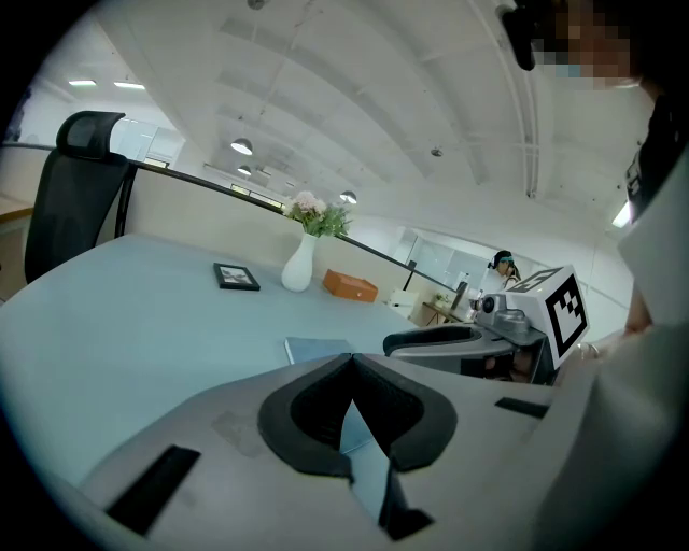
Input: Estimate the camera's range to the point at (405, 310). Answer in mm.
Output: about 1169 millimetres
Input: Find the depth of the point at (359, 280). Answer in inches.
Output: about 33.3 inches
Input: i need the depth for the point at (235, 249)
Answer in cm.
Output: about 57.8 centimetres
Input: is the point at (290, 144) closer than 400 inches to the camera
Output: yes
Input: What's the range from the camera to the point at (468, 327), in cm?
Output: about 14.5 centimetres
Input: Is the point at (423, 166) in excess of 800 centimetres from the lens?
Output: no
